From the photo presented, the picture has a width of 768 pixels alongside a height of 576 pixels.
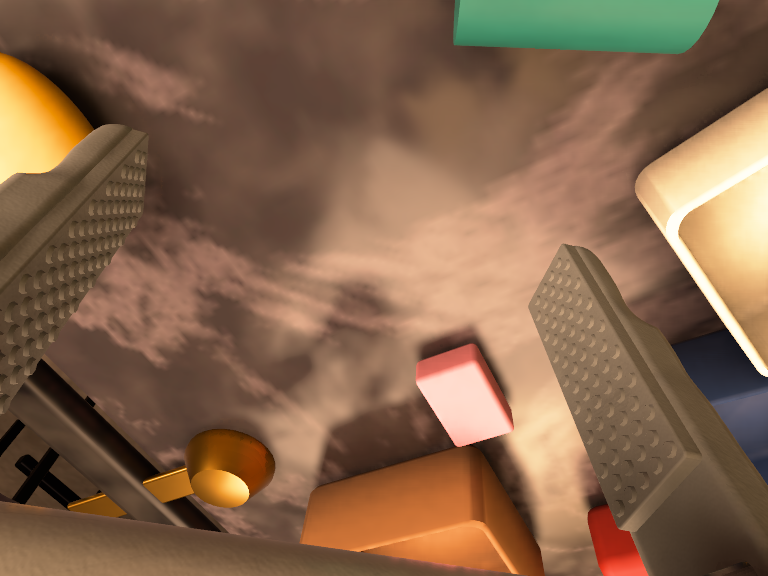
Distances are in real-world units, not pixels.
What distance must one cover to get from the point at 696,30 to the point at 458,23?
0.238ft

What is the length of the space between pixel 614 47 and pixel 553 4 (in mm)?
30

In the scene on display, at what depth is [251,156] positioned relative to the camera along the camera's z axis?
25.1cm

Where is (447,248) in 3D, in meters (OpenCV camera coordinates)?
(0.030, -0.019, 0.268)

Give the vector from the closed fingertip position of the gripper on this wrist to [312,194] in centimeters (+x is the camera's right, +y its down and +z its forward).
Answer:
(-2.6, -2.8, 11.3)

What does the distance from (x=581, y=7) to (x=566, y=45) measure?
1.7 cm

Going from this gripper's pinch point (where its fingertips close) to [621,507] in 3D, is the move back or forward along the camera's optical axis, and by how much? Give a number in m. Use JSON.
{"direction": "back", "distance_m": 0.042}

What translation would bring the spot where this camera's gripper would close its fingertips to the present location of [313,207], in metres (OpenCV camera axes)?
(-0.026, -0.022, 0.117)

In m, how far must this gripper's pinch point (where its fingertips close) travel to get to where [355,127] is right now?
0.109

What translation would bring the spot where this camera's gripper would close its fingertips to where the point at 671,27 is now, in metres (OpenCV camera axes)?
(0.094, -0.065, 0.028)

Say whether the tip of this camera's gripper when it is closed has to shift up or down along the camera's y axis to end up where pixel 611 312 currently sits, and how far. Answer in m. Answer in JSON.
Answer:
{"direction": "down", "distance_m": 0.020}

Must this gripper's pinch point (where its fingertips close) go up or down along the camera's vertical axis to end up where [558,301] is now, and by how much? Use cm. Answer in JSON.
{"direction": "down", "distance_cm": 1.9}

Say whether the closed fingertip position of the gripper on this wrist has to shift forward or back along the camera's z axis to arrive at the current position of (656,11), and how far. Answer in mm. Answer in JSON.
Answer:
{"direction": "forward", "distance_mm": 24}

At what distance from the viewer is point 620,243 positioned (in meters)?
0.260

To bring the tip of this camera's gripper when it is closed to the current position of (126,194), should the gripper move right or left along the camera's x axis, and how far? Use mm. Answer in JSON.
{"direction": "left", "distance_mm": 50}

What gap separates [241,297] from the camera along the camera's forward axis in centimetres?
29.3

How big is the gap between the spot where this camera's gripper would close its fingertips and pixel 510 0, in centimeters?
8.8

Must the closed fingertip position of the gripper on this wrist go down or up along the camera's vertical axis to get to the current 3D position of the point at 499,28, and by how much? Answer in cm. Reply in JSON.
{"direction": "up", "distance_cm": 6.7}

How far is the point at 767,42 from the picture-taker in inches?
8.30

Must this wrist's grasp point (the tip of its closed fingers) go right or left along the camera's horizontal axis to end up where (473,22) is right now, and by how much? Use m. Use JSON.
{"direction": "right", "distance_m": 0.035}
